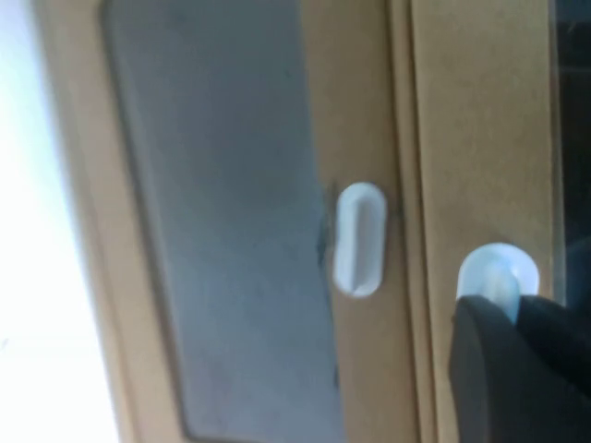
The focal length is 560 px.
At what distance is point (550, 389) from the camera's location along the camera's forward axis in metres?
0.077

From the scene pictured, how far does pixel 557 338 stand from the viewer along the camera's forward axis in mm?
94

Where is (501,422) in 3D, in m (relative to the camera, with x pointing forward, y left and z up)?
(0.070, -0.027, -0.024)

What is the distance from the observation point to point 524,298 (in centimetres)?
11.1

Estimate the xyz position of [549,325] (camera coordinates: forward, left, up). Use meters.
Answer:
(0.098, -0.045, -0.017)

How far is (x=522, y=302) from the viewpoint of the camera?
0.355 feet

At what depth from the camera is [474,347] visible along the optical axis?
0.100 m

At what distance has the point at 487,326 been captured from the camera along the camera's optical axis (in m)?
0.099

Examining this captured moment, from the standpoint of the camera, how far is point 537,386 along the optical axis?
0.078 metres

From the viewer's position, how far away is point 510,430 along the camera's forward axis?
0.218 feet

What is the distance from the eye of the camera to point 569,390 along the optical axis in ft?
0.252

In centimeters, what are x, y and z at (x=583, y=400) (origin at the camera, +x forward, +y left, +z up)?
(7.4, -3.9, -2.3)
